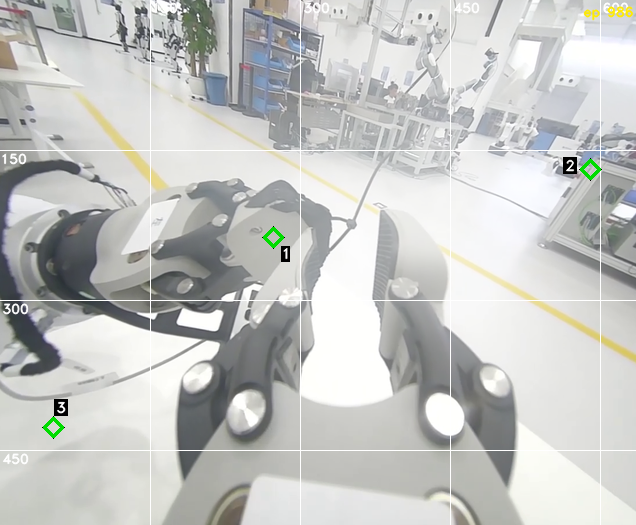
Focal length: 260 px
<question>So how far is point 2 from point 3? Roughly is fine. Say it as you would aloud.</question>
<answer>Three hundred thirty-four centimetres</answer>
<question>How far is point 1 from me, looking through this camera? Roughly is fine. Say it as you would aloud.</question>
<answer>Thirteen centimetres</answer>
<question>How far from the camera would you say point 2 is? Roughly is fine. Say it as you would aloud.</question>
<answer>One hundred ninety-seven centimetres</answer>
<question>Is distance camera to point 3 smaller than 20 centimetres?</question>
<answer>No</answer>
